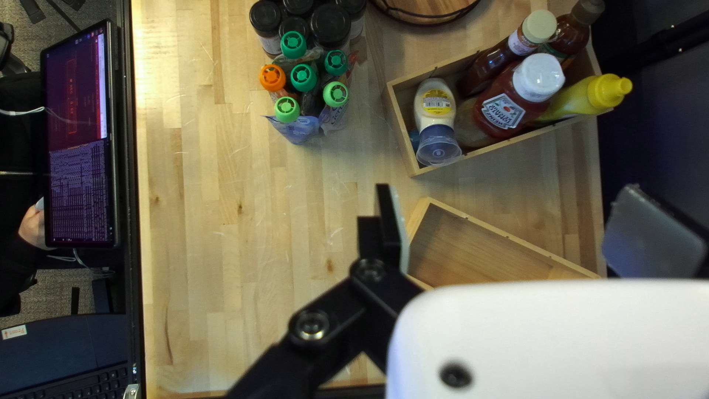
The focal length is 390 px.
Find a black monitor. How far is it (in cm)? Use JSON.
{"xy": [77, 140], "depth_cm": 65.1}
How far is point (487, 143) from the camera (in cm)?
60.2
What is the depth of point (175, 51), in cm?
63.4
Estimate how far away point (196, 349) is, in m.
0.624
